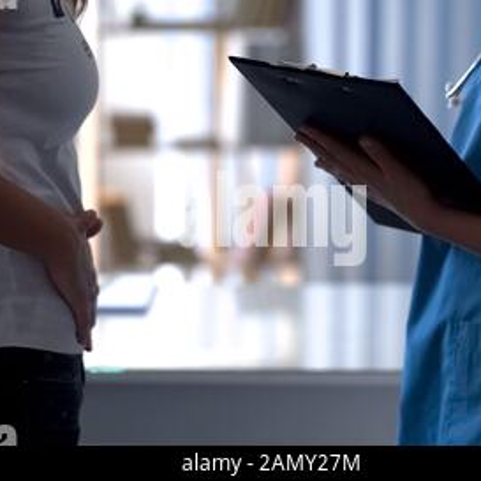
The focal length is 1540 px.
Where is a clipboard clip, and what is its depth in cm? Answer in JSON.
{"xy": [316, 69], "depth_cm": 177.0}
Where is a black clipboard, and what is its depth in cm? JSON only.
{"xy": [376, 120], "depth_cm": 181.7}
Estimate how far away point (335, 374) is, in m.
2.69
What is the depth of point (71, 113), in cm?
186.5
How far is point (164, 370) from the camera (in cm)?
264.2
